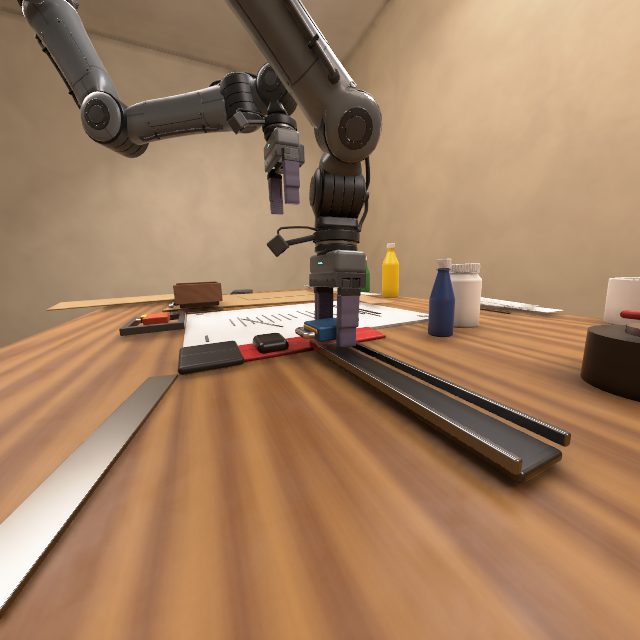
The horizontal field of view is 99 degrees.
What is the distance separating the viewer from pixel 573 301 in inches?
45.18

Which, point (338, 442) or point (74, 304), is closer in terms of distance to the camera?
point (338, 442)

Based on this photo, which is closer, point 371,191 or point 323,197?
point 323,197

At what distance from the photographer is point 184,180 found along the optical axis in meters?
2.461

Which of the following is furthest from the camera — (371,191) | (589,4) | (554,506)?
(371,191)

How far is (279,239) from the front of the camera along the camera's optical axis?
37.1 centimetres

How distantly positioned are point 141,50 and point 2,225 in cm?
176.0

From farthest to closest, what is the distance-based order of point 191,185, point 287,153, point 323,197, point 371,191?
point 191,185 → point 371,191 → point 287,153 → point 323,197

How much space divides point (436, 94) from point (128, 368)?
7.010 feet

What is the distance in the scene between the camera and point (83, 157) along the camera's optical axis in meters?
2.150

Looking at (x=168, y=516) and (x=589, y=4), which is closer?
(x=168, y=516)

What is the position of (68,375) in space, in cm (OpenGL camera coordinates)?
(-34.2, -7.5, -36.6)

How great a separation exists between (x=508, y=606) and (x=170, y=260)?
2898 mm

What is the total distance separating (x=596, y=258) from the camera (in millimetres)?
1068

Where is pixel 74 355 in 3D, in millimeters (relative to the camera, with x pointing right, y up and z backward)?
(-417, -60, -458)

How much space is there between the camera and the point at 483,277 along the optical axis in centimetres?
149.2

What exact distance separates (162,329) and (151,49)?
117.00 inches

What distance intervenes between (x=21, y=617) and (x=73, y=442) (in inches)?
5.48

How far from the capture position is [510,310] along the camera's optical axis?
73.8 centimetres

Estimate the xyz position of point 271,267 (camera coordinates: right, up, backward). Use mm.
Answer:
(-526, 569, -2921)

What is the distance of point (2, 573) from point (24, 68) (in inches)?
130.53

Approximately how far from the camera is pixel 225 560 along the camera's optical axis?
125 millimetres

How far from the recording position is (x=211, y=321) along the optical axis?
26.91 inches
